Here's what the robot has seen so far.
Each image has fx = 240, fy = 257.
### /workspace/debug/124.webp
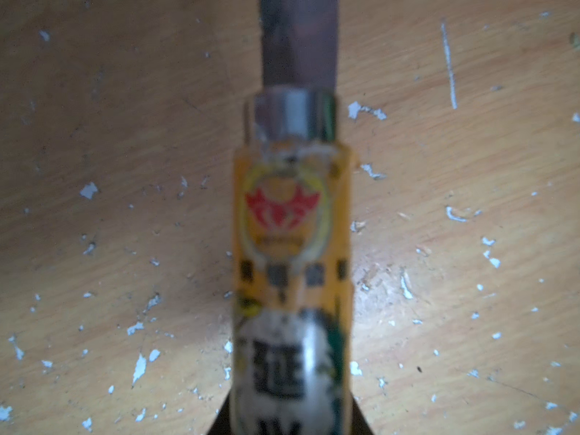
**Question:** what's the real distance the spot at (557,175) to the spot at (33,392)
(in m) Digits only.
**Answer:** 0.265

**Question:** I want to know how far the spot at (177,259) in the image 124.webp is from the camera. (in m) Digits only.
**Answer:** 0.109

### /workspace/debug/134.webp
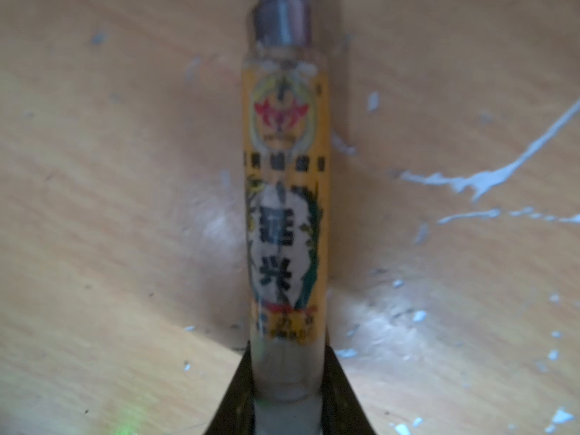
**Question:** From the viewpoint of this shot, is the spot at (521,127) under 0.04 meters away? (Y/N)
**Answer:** N

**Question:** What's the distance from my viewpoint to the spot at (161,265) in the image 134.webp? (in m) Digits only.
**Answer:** 0.089

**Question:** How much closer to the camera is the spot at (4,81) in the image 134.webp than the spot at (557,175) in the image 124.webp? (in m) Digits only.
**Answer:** 0.039

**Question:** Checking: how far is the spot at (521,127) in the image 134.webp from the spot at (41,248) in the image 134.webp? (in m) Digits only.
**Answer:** 0.163

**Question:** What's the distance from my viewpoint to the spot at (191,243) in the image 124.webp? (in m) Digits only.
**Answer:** 0.108

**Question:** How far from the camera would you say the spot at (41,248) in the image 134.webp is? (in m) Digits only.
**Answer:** 0.091

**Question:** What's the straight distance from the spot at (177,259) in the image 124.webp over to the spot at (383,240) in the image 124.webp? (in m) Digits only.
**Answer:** 0.094

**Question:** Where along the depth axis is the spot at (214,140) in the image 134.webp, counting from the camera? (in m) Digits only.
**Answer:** 0.074

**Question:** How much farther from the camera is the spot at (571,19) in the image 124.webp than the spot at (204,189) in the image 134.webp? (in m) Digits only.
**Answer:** 0.022

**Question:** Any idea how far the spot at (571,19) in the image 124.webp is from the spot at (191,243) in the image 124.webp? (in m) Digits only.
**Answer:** 0.179

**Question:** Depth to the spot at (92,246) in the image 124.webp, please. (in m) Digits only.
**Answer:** 0.106

